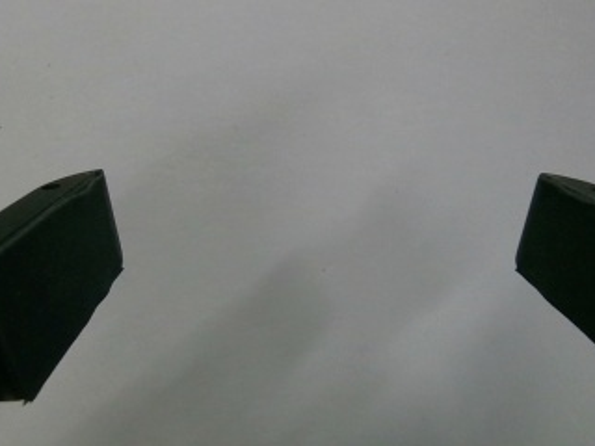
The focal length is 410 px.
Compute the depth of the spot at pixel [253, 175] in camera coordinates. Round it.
17 centimeters
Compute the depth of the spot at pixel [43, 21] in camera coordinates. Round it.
20 centimeters
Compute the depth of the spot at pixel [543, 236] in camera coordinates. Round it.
8 centimeters
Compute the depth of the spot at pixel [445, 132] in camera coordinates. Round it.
17 centimeters
